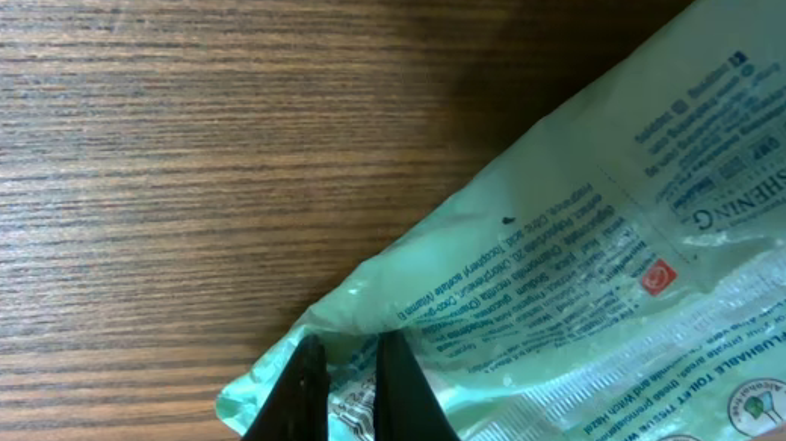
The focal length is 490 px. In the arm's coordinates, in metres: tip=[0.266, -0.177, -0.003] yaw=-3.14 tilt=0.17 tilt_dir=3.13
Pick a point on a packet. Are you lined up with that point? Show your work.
Packet: at (605, 292)
Where the gripper would land: (348, 360)
Gap right in the image ≈ 0.041 m
Gap up in the image ≈ 0.021 m
Image right, in the arm's axes = (cos(yaw), sin(yaw)) = (cos(-3.14), sin(-3.14)) = (-1.000, -0.002)
Image up, in the arm's axes = (-sin(yaw), cos(yaw)) = (0.002, -1.000)
Move = gap right · image right + gap up · image up = 0.041 · (-1.000, -0.002) + 0.021 · (0.002, -1.000) = (-0.041, -0.021) m
Goal = tip + move = (0.266, -0.177) + (-0.041, -0.021) = (0.225, -0.198) m
Length of the move = √((-0.041)² + (-0.021)²) = 0.046 m
Lined up (within 0.02 m)? 0.046 ≥ 0.02, so no
